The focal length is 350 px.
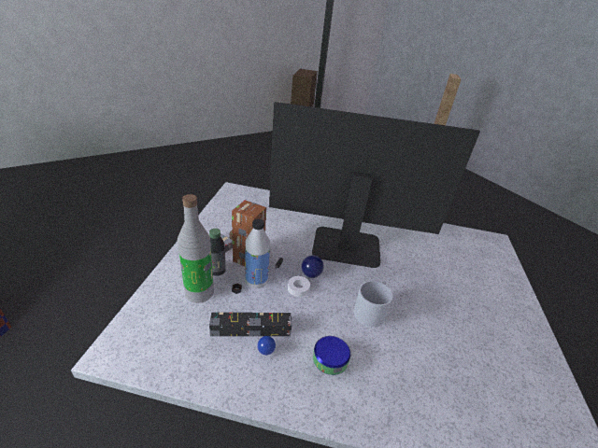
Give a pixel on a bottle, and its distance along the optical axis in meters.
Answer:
(257,256), 0.915 meters

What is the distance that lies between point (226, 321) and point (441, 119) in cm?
226.2

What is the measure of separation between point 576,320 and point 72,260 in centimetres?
277.1

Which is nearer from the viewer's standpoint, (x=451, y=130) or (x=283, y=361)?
(x=283, y=361)

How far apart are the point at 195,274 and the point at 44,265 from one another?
1515 mm

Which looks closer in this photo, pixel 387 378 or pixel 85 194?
pixel 387 378

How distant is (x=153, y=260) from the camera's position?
1992 mm

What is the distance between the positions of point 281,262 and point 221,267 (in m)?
0.181

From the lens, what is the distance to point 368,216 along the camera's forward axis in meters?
1.087

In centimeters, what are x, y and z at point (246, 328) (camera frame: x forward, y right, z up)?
(83.4, -12.5, -24.7)

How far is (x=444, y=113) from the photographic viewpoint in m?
2.471

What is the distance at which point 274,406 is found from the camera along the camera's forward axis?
72.3 cm

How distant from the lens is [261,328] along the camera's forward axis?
838 mm

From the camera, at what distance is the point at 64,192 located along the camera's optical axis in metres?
2.465

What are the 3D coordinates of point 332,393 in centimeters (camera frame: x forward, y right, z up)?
(75.7, 7.1, -36.5)

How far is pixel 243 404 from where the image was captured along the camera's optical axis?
72.0cm

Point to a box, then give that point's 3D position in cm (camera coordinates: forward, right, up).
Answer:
(250, 324), at (83.2, -11.4, -23.8)

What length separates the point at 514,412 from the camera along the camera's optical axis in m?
0.760

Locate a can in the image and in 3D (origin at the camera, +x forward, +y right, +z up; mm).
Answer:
(331,355), at (793, 73, -296)

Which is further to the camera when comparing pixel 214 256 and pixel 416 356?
pixel 214 256
